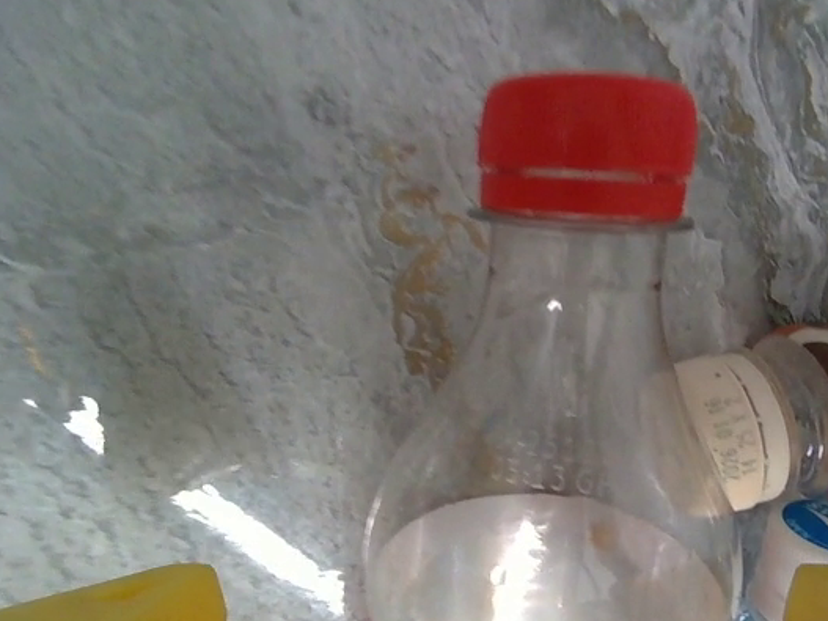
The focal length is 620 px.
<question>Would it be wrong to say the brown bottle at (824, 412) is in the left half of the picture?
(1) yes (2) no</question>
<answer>(1) yes</answer>
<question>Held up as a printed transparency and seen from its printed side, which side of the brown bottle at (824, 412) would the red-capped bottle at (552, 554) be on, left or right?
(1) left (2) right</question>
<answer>(1) left</answer>
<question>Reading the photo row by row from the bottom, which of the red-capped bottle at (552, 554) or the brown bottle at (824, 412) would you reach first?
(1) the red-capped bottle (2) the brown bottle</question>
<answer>(1) the red-capped bottle</answer>
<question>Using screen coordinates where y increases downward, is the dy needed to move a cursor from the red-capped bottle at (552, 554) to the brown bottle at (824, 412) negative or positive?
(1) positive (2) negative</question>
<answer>(2) negative</answer>
